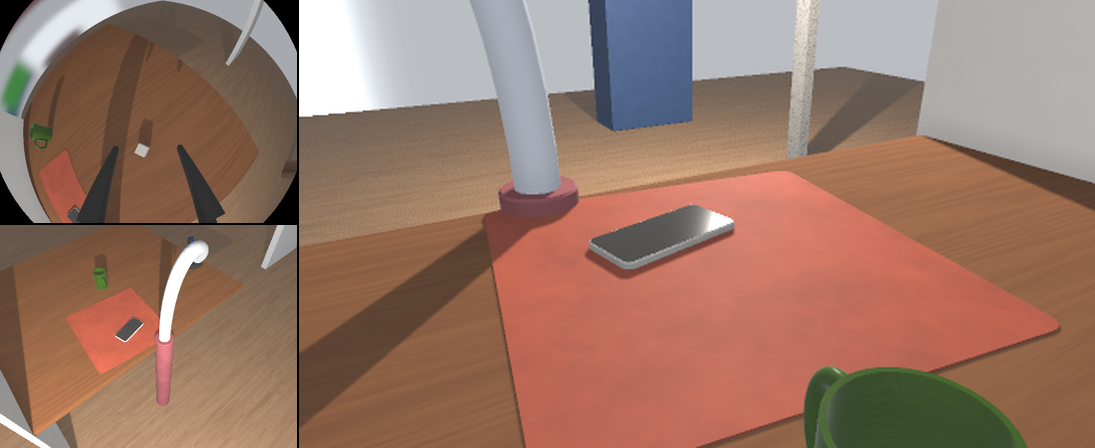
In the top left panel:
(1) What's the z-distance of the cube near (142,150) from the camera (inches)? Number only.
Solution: 7.7
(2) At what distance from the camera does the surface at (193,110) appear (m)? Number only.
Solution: 0.228
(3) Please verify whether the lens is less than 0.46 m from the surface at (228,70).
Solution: nope
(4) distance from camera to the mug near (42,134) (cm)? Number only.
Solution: 22.3
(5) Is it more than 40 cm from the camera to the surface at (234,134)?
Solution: nope
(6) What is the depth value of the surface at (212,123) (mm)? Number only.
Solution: 210
